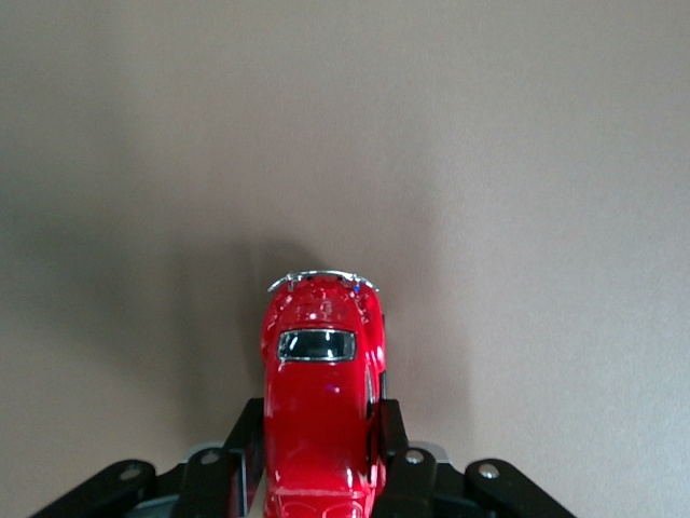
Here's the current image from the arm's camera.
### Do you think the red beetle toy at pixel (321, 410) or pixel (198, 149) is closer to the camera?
Pretty sure it's the red beetle toy at pixel (321, 410).

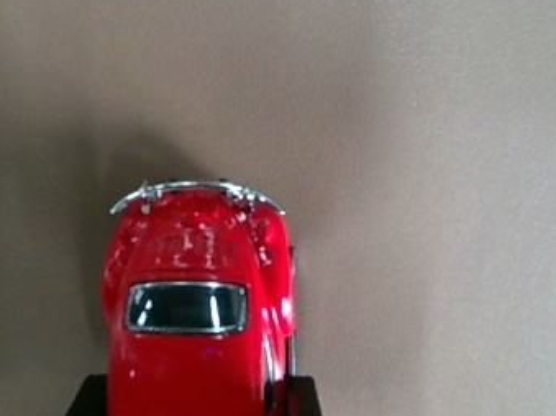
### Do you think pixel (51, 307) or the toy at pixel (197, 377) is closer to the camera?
Pretty sure it's the toy at pixel (197, 377).

